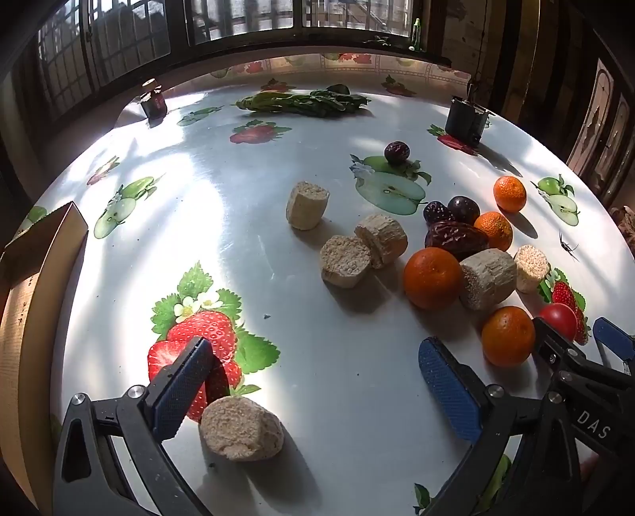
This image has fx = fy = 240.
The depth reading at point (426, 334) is 11.4 cm.
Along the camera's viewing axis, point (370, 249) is 12.8 cm out.
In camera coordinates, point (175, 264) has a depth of 13.9 cm.
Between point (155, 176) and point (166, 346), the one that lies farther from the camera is point (155, 176).
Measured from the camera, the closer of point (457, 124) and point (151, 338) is point (151, 338).
